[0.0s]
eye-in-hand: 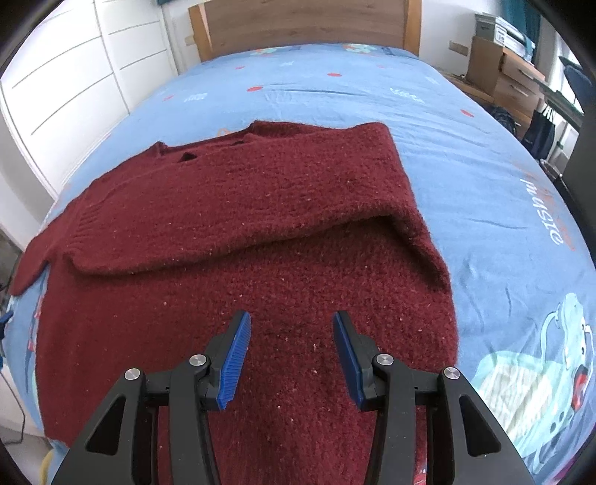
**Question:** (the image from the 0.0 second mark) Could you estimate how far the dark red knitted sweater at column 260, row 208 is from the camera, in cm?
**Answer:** around 19.2 cm

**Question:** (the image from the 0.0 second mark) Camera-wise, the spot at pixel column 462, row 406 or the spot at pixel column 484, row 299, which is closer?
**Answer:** the spot at pixel column 462, row 406

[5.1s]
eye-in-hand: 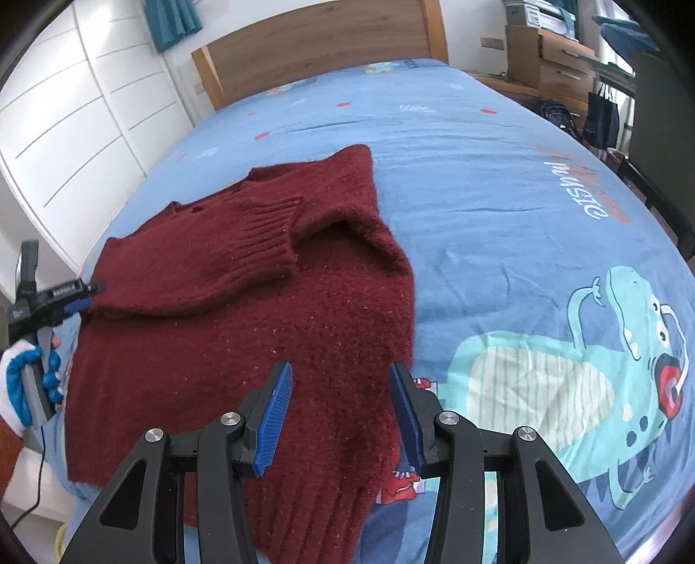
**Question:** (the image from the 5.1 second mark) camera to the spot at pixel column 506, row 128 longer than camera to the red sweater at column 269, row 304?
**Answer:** yes

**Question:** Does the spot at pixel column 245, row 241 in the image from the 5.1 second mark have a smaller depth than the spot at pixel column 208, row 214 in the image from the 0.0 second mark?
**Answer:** no

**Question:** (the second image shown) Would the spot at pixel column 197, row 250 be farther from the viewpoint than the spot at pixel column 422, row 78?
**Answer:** no

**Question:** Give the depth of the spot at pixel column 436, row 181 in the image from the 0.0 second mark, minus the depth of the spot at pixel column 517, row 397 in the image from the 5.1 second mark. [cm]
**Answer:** 8.6 cm

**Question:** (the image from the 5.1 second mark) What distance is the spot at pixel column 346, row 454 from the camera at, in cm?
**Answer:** around 14.4 cm

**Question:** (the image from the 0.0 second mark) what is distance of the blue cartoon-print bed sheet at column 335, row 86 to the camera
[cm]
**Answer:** around 43.7 cm

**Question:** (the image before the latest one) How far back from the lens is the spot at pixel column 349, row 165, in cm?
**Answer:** around 20.4 cm

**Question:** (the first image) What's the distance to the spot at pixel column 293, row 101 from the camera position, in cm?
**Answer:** around 38.2 cm

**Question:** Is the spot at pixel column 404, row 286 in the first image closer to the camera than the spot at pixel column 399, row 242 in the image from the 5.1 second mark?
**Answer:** yes

